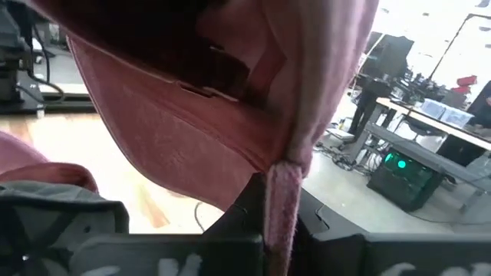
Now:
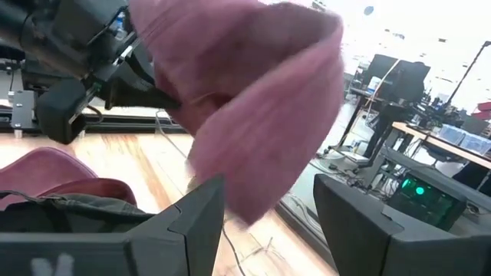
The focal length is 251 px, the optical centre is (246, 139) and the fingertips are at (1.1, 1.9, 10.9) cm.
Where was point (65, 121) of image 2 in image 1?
out of view
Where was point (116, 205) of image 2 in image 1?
[70, 193]
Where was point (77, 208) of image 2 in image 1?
[16, 198]
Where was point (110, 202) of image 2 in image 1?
[62, 189]
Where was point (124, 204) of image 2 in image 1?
[79, 191]
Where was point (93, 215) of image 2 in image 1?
[39, 205]
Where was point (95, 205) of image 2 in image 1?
[43, 193]
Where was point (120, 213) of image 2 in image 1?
[72, 202]
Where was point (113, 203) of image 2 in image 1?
[67, 190]
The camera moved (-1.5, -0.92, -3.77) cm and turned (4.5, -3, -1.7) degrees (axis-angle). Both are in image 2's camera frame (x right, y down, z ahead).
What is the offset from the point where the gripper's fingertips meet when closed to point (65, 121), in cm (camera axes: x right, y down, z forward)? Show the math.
In image 1: out of view, so can't triangulate
Depth by eye ≈ 21.2 cm
Right of the camera ≈ -15.5 cm
Down from the camera ≈ -1.5 cm
From the fingertips = (right, down, depth) - fingertips = (-15.5, -1.5, 21.2) - (1.1, 1.9, 10.9) = (-16.6, -3.4, 10.3) cm
Is that point where the fingertips would close? no
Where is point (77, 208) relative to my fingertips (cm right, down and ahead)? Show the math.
In image 1: (16, 198)
Lens distortion: small
Without the rotation = (16, 198) rotated by (-4.5, 3, 1.7) degrees = (33, 209)
Disparity in x = 33 - 77 = -44 px
Pixels from centre = 33 - 246 = -213 px
Depth = (focal length × move right - pixels from centre × move ahead) / disparity = (251 × (-1.5) - (-213) × (-3.77)) / (-44) = (-376.5 - 803.01) / (-44) = -1179.51 / (-44) = 26.8 cm
Right of the camera ≈ -18.3 cm
Down from the camera ≈ 7.6 cm
From the fingertips = (right, down, depth) - fingertips = (-18.3, 7.6, 26.8) - (1.1, 1.9, 10.9) = (-19.4, 5.7, 15.9) cm
Is that point where the fingertips would close? no
